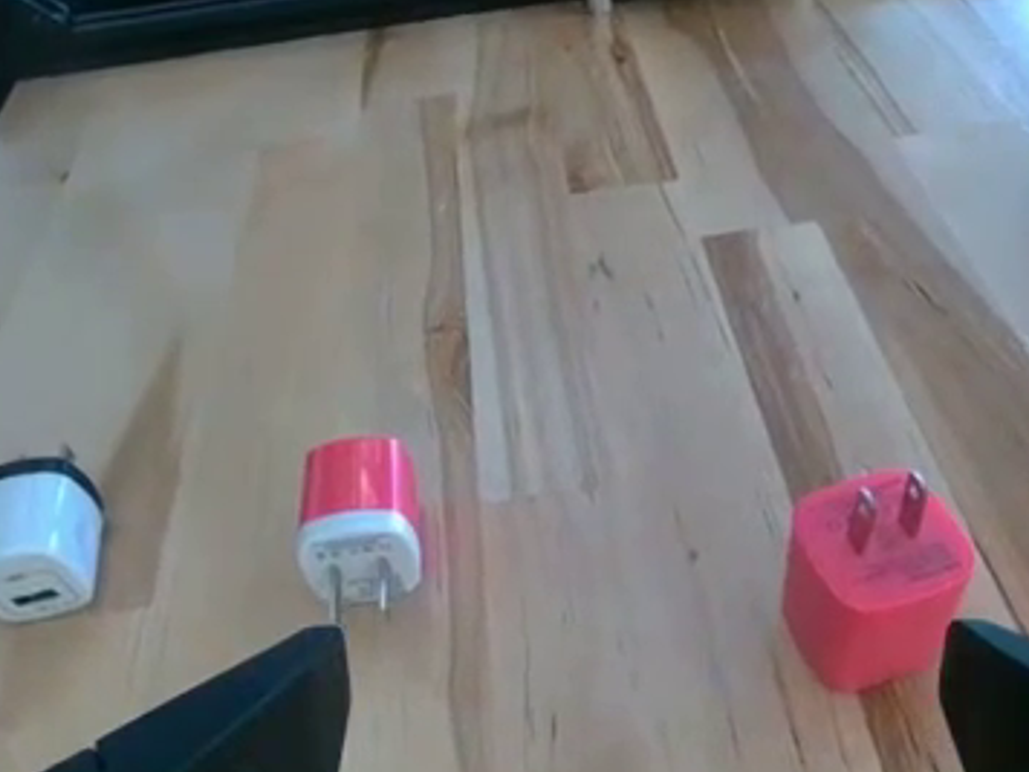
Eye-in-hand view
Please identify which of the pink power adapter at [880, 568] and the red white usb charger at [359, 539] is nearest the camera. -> the pink power adapter
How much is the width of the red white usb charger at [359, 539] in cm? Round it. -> 3cm
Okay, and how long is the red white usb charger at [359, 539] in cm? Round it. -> 4cm
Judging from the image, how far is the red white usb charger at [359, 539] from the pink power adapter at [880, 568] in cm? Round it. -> 12cm
